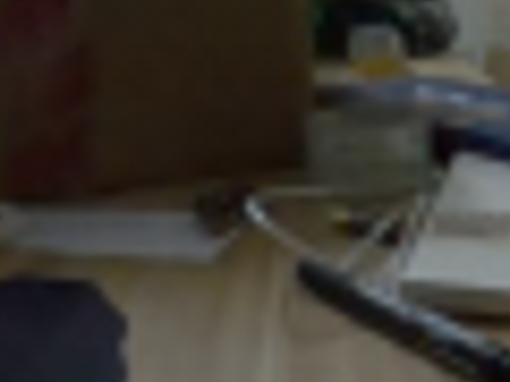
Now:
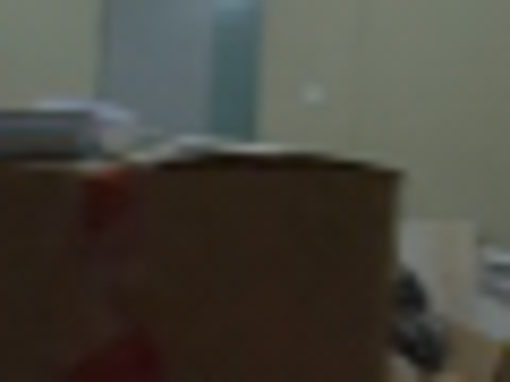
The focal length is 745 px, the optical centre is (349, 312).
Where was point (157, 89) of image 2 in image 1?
out of view
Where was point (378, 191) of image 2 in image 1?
out of view
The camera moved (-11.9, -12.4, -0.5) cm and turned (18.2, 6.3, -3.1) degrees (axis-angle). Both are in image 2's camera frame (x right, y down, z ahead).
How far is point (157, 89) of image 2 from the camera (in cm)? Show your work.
In image 1: out of view, so can't triangulate
Estimated depth ≈ 367.2 cm
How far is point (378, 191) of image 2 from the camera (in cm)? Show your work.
In image 1: out of view, so can't triangulate
Estimated depth ≈ 54.9 cm
